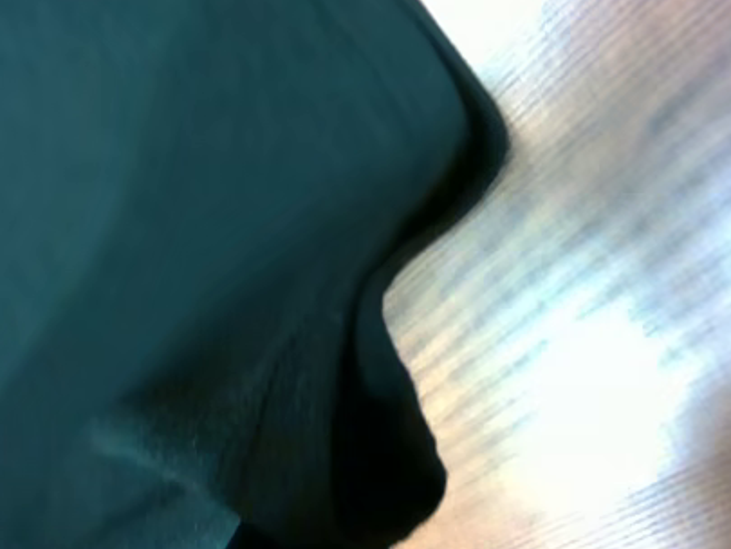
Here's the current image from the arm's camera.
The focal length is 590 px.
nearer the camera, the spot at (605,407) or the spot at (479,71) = the spot at (479,71)
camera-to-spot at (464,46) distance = 17.2 cm
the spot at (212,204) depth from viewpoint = 21.0 cm
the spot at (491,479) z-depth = 23.7 cm
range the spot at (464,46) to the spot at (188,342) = 15.2 cm
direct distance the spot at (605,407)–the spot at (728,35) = 11.9 cm
